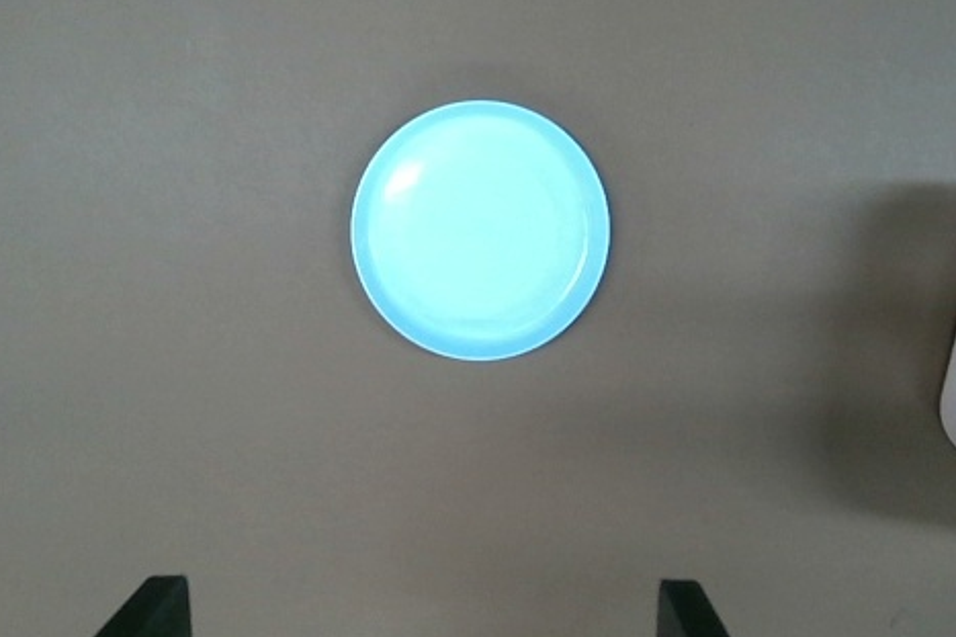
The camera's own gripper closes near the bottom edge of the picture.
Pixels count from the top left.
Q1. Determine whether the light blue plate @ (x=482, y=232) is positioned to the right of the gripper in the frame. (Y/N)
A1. Y

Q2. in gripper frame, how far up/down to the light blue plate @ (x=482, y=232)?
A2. 92 mm up

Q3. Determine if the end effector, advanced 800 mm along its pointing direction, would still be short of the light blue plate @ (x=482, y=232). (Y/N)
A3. N

